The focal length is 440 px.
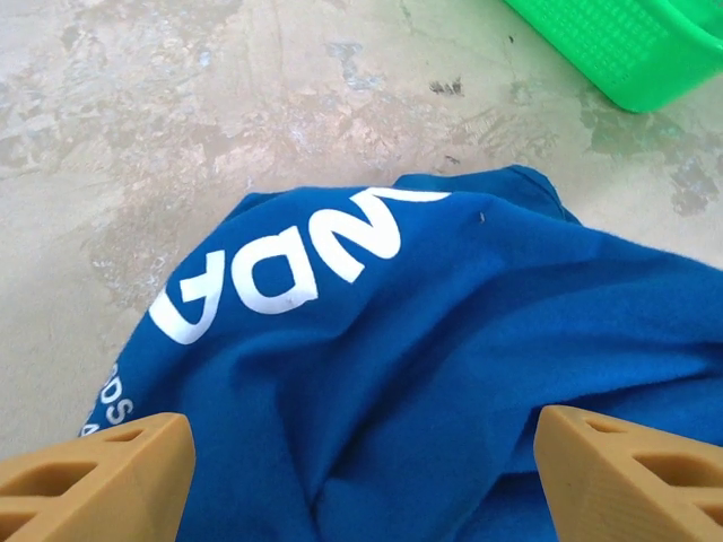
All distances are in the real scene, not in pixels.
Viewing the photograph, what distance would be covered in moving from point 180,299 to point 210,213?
157mm

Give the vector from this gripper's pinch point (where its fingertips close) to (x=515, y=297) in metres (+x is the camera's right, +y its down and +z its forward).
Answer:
(0.049, -0.025, 0.045)

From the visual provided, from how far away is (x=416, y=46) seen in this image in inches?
15.12

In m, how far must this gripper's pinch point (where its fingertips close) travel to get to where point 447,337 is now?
0.055

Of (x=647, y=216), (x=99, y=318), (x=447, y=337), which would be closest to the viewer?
(x=447, y=337)

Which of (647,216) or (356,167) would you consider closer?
(356,167)

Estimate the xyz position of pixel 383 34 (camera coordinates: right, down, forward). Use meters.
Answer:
(0.023, -0.205, 0.384)

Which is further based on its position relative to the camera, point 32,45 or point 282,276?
point 32,45

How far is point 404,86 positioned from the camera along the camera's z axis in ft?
1.194

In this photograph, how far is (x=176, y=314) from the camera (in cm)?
14.4

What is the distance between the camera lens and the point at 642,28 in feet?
1.067

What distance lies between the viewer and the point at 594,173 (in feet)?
1.190

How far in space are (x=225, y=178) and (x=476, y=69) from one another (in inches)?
9.49

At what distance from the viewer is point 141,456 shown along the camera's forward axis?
75mm

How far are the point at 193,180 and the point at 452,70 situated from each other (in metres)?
0.238

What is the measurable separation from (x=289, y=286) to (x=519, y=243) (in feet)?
0.252

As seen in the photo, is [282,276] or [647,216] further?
[647,216]

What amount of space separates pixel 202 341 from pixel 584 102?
397 millimetres

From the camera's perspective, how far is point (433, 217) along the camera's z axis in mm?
148

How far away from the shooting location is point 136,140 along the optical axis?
0.992 feet

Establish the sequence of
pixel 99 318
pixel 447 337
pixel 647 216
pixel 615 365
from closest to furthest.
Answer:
pixel 615 365 → pixel 447 337 → pixel 99 318 → pixel 647 216

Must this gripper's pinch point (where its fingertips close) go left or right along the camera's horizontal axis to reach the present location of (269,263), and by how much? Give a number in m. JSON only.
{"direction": "left", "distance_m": 0.030}

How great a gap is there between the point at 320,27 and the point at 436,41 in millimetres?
104

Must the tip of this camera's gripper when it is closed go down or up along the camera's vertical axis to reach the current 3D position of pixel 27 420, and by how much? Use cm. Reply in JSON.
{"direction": "down", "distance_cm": 4.6}

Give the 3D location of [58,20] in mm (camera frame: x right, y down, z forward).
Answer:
(-227, -188, 331)

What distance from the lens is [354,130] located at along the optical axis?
33.7cm

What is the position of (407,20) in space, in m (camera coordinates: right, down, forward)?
(0.045, -0.224, 0.395)
